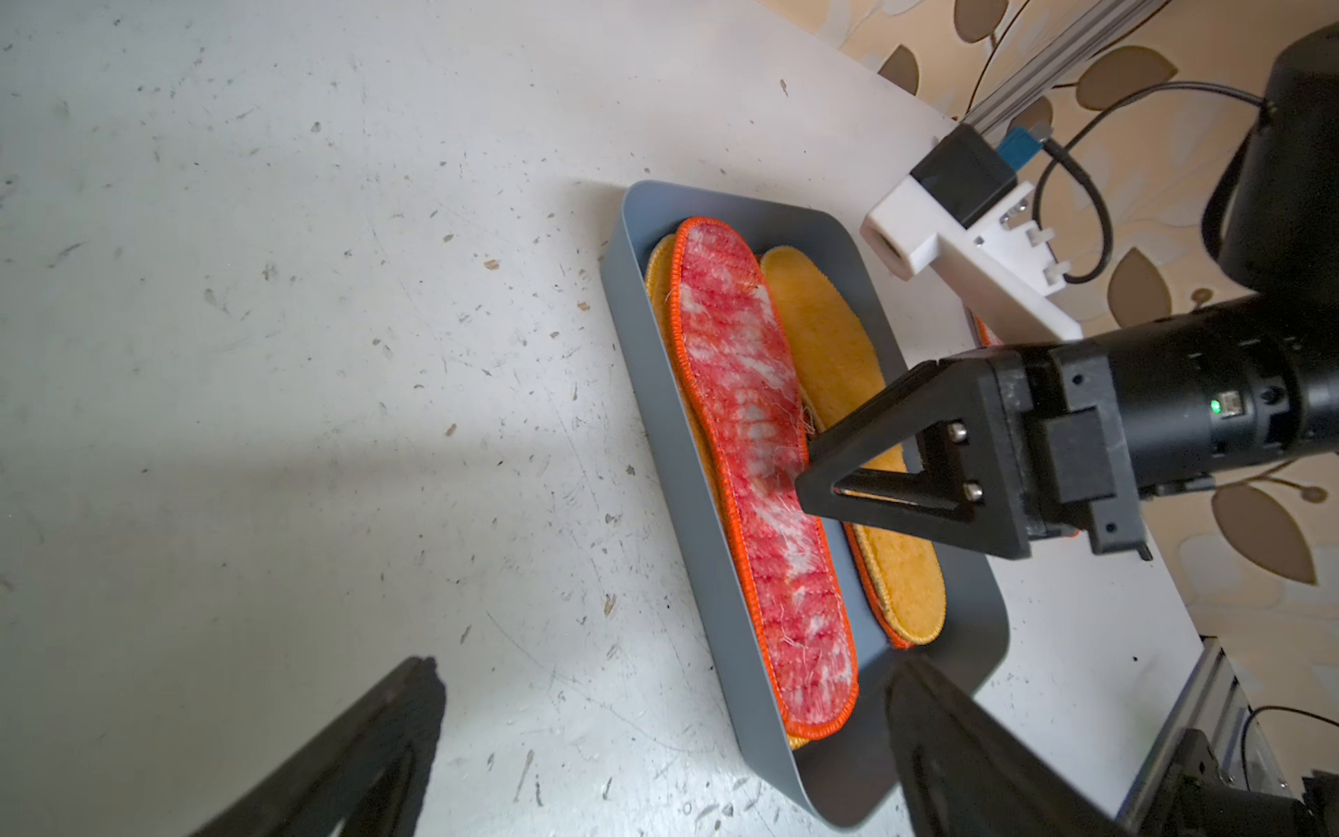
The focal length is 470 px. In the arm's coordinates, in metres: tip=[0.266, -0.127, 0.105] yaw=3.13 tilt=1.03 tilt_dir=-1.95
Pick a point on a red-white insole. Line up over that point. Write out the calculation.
Red-white insole: at (754, 434)
Spot straight below the gripper: (531, 672)
Error right in the image ≈ 0.074 m
Error up in the image ≈ 0.087 m
Image right, in the arm's axes = (cos(yaw), sin(yaw)) = (cos(3.13), sin(3.13)) = (-1.000, 0.012)
Image up, in the arm's axes = (-sin(yaw), cos(yaw)) = (-0.012, -1.000)
Move = error right × image right + error up × image up = 0.074 × (-1.000, 0.012) + 0.087 × (-0.012, -1.000) = (-0.075, -0.086) m
Goal = tip + move = (0.266, -0.127) + (-0.075, -0.086) = (0.191, -0.213) m
Distance to move = √((-0.075)² + (-0.086)²) = 0.114 m
Lined up already (within 0.02 m)? 0.114 ≥ 0.02, so no
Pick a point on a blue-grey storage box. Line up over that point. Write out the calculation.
Blue-grey storage box: at (653, 378)
Spot straight below the gripper: (531, 672)
Error right in the image ≈ 0.033 m
Error up in the image ≈ 0.110 m
Image right, in the arm's axes = (cos(yaw), sin(yaw)) = (cos(3.13), sin(3.13)) = (-1.000, 0.012)
Image up, in the arm's axes = (-sin(yaw), cos(yaw)) = (-0.012, -1.000)
Move = error right × image right + error up × image up = 0.033 × (-1.000, 0.012) + 0.110 × (-0.012, -1.000) = (-0.034, -0.110) m
Goal = tip + move = (0.266, -0.127) + (-0.034, -0.110) = (0.232, -0.237) m
Distance to move = √((-0.034)² + (-0.110)²) = 0.115 m
Lined up already (within 0.02 m)? 0.115 ≥ 0.02, so no
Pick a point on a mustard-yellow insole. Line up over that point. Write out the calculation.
Mustard-yellow insole: at (824, 340)
Spot straight below the gripper: (531, 672)
Error right in the image ≈ 0.147 m
Error up in the image ≈ 0.167 m
Image right, in the arm's axes = (cos(yaw), sin(yaw)) = (cos(3.13), sin(3.13)) = (-1.000, 0.012)
Image up, in the arm's axes = (-sin(yaw), cos(yaw)) = (-0.012, -1.000)
Move = error right × image right + error up × image up = 0.147 × (-1.000, 0.012) + 0.167 × (-0.012, -1.000) = (-0.149, -0.165) m
Goal = tip + move = (0.266, -0.127) + (-0.149, -0.165) = (0.117, -0.292) m
Distance to move = √((-0.149)² + (-0.165)²) = 0.222 m
Lined up already (within 0.02 m)? 0.222 ≥ 0.02, so no
